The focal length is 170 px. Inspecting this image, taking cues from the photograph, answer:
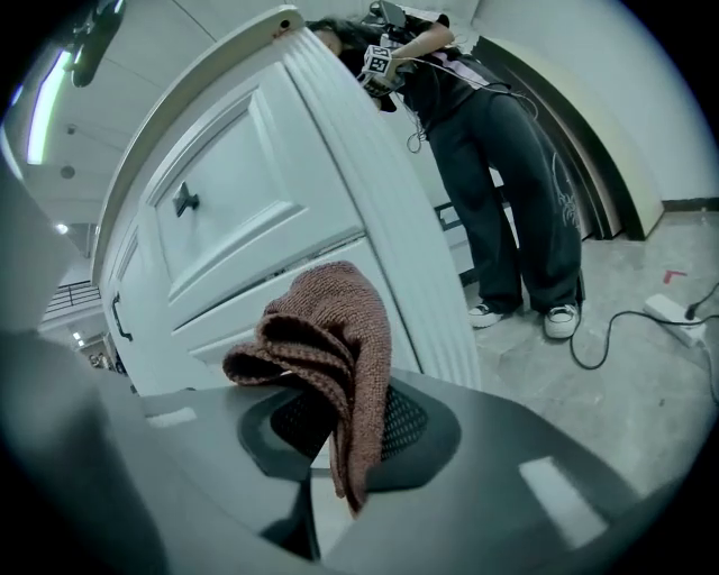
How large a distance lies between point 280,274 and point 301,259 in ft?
0.076

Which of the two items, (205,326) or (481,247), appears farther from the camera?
(481,247)

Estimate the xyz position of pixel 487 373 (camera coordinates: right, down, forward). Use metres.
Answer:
(0.381, 0.276, 0.403)

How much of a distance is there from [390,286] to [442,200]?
4.744 feet

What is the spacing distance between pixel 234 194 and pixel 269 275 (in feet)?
0.284

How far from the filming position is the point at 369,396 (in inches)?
2.85

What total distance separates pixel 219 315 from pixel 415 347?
0.616 feet

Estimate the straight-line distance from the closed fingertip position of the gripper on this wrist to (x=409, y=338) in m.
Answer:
0.052

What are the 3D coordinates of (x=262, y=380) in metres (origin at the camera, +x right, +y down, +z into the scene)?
(-0.049, 0.049, 0.071)

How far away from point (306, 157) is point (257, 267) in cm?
9.7

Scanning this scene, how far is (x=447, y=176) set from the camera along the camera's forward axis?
1.770 ft

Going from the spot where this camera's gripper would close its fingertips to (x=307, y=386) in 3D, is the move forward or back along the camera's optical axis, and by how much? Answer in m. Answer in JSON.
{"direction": "back", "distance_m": 0.030}

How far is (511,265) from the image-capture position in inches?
20.70

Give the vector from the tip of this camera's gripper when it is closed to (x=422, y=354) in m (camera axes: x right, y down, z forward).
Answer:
(0.059, 0.007, 0.022)

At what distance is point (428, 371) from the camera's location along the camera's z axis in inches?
5.11

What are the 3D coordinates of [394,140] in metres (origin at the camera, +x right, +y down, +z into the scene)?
(0.027, -0.108, 0.106)

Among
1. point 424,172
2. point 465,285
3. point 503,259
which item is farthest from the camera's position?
point 424,172

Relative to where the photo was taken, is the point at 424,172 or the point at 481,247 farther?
the point at 424,172

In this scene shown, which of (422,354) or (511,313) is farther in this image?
(511,313)

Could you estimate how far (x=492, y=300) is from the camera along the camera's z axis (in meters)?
0.588

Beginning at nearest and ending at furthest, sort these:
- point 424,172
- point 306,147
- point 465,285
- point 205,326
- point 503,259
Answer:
point 306,147 < point 205,326 < point 503,259 < point 465,285 < point 424,172

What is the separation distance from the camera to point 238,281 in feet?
0.435

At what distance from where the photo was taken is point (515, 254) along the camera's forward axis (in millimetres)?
517

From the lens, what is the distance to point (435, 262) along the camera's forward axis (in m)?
0.117

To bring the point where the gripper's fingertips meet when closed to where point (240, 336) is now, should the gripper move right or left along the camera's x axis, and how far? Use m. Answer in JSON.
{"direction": "left", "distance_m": 0.110}

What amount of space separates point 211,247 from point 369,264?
6.22 inches

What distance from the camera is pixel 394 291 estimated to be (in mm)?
123
